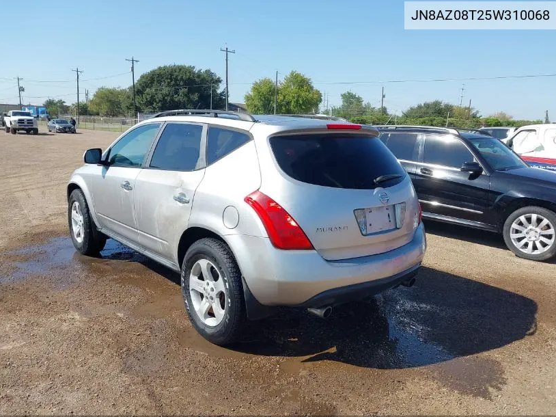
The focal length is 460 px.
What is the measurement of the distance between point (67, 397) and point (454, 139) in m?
6.55

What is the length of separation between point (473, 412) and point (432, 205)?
15.7 feet

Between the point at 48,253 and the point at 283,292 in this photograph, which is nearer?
the point at 283,292

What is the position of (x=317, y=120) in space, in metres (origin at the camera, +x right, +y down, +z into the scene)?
(0.33, -0.73, 3.80)

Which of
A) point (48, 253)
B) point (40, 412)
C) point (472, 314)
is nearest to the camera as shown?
point (40, 412)

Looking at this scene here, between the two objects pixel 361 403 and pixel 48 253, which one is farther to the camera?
pixel 48 253

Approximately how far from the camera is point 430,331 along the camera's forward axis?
395 cm

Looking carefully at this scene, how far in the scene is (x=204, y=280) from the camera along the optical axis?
141 inches

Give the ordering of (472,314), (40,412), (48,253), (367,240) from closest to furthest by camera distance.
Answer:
(40,412)
(367,240)
(472,314)
(48,253)

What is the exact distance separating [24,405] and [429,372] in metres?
2.67

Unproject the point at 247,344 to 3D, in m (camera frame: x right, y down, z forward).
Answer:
(-0.24, 1.07, 3.61)

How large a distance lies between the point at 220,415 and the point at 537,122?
52.9m

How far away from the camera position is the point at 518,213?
21.0 ft

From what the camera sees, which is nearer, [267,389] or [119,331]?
[267,389]

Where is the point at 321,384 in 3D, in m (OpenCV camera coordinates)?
(0.29, 1.18, 3.08)

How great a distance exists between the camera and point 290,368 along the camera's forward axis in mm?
3290

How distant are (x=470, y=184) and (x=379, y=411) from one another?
4894mm

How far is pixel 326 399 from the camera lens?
115 inches

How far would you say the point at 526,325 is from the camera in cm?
415

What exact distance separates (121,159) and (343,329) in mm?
2917

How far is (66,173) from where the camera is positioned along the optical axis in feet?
45.9

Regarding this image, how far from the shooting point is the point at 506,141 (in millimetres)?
10944

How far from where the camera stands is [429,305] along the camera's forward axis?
4515mm
